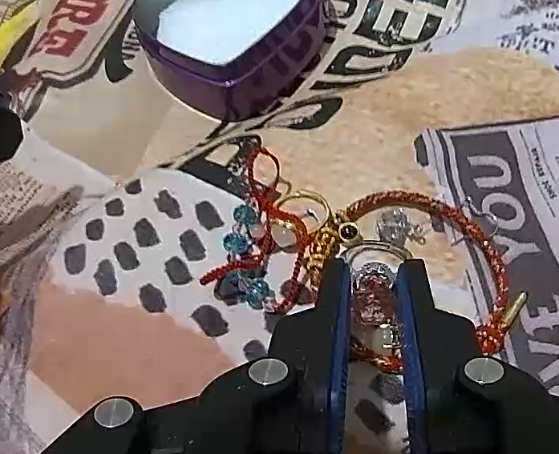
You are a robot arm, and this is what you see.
Question: Report the depth value at point (x=9, y=359). (Unit: cm) Round it. Write numbers in words.
Answer: Thirteen centimetres.

Question: Give an estimate of the distance between point (x=91, y=379) and point (x=423, y=49). (Unit: cm) Round it. Write numbers in words.
Answer: Nineteen centimetres.

Question: What's the distance to point (x=91, y=379) from the camera position? (Unit: cm) Round it. Write numbers in words.
Answer: Thirteen centimetres.

Question: In terms of depth, which comes first from the camera: point (x=423, y=49) or point (x=47, y=274)?
Answer: Point (x=47, y=274).

Question: What is the distance between the camera and point (x=435, y=166)? (Unit: cm) Round it. Write numbers in words.
Answer: Sixteen centimetres.

